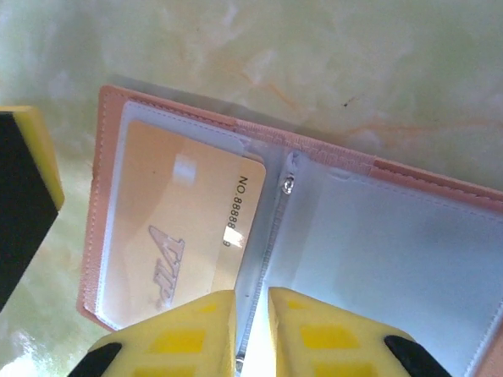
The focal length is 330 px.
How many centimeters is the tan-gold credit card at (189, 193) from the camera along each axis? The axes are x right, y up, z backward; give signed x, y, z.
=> (-2.0, -0.7, -12.0)
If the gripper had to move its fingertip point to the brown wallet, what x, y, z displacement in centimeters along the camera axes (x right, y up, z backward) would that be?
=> (4.2, 1.6, -0.3)
